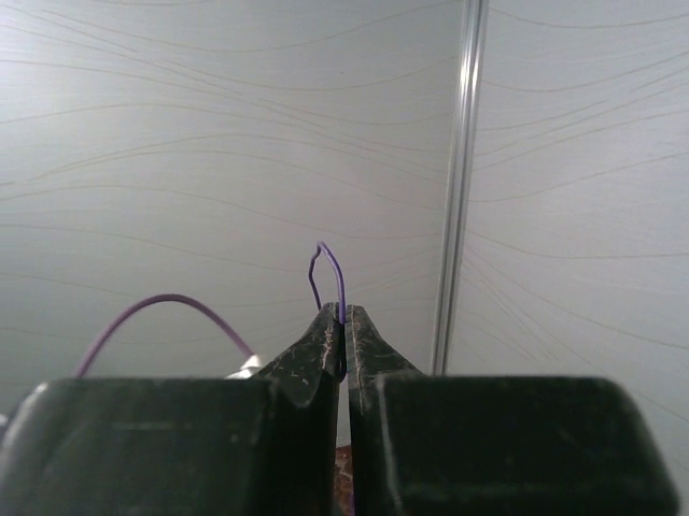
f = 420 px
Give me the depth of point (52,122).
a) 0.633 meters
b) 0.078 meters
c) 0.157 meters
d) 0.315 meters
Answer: a
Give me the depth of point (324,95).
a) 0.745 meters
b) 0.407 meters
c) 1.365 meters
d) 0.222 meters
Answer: a
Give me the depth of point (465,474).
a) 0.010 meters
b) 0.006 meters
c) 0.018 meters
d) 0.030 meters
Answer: d
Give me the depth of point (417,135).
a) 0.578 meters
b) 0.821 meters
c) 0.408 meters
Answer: b
